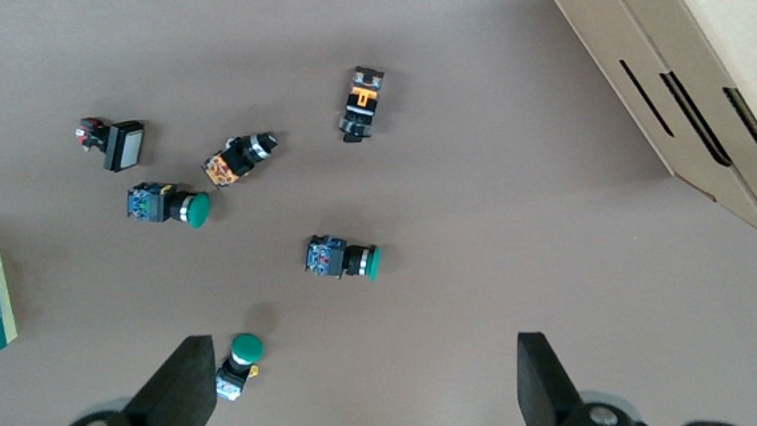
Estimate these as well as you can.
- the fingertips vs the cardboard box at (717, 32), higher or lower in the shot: lower
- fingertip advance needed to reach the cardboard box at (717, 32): 120 millimetres
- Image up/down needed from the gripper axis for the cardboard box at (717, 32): up
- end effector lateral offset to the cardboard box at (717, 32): right 181 millimetres
